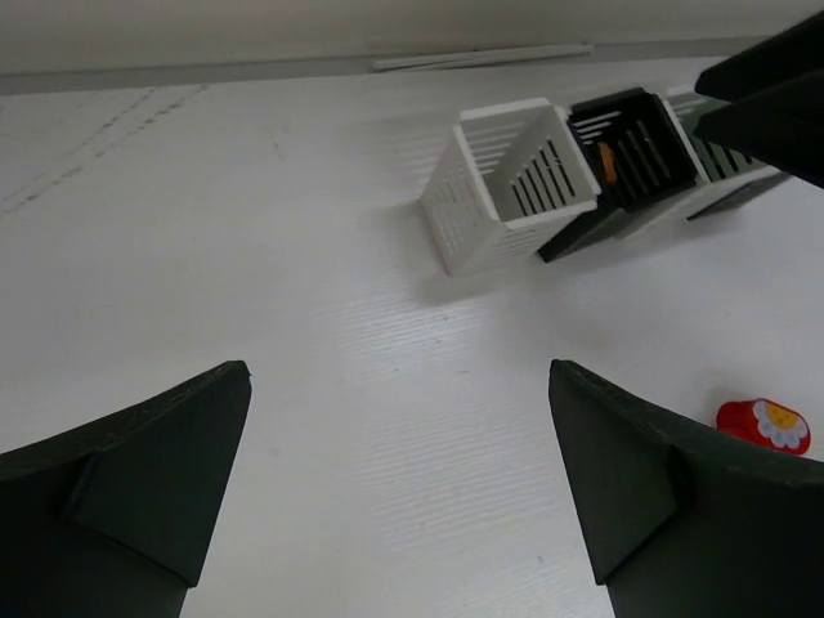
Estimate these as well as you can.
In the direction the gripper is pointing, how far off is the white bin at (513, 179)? Looks like 26.9cm.
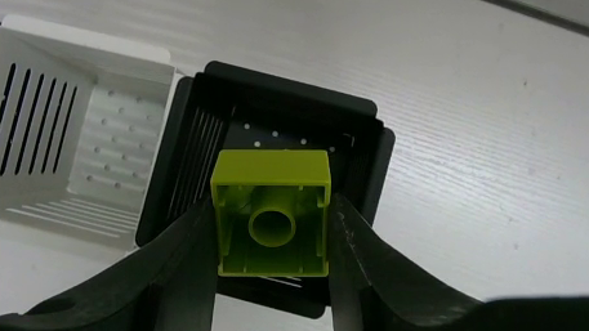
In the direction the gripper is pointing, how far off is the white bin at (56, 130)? Looks like 9.8cm.
